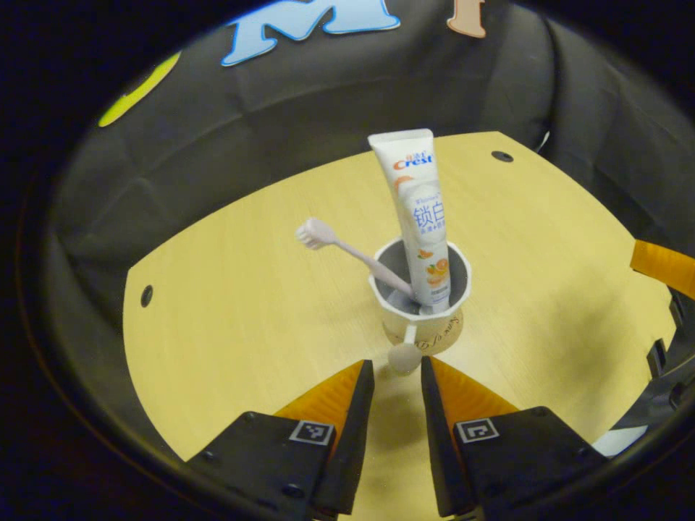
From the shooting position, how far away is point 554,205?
30.0cm

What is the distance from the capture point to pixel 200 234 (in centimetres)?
44.3

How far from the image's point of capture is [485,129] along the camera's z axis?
0.55 m

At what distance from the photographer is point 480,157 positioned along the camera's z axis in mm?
418

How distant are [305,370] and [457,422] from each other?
22.9 cm

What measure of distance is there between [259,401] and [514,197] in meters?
0.55

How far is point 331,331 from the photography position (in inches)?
10.71

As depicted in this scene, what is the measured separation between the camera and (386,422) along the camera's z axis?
0.630ft

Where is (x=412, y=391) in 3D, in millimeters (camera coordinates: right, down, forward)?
(64, 163, 208)

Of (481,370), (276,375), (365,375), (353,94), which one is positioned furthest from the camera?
(353,94)

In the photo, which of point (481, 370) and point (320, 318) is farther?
point (320, 318)

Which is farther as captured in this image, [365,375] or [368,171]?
[368,171]

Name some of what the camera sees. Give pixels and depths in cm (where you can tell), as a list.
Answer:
- wooden desktop (249, 318): 30.3 cm
- white toothpaste tube (419, 217)
- toothbrush (347, 250)
- small round knob (405, 357): 13.4 cm
- pale cup (430, 334)

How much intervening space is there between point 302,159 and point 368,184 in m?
0.22

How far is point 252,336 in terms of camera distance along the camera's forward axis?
0.940ft

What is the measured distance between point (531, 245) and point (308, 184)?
0.44 meters

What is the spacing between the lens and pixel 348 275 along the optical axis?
0.31 m

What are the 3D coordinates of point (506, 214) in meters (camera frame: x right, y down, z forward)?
(0.264, -0.092, 0.317)
